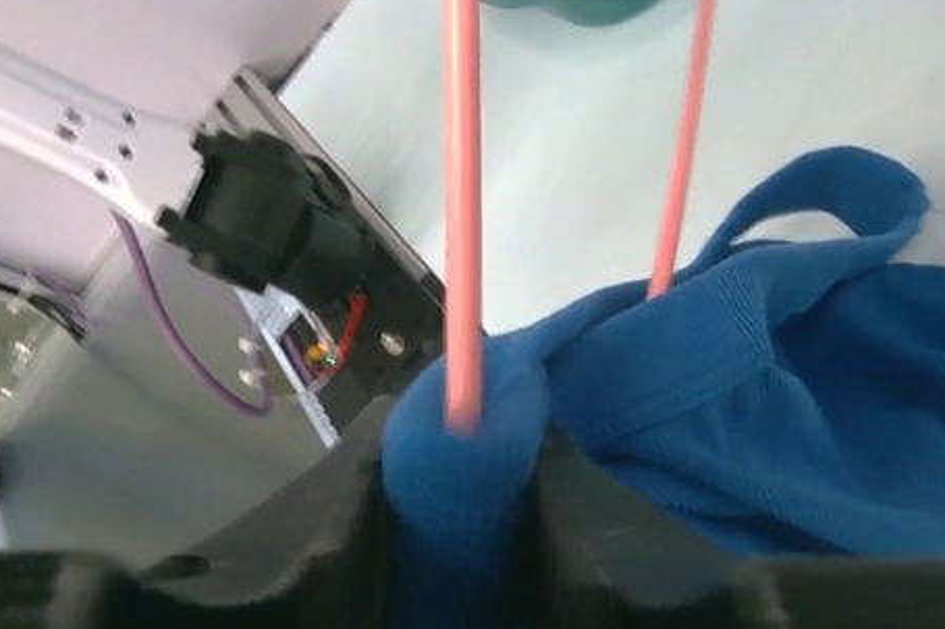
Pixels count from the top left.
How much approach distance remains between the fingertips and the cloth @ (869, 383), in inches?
4.0 in
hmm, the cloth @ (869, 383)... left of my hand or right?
right
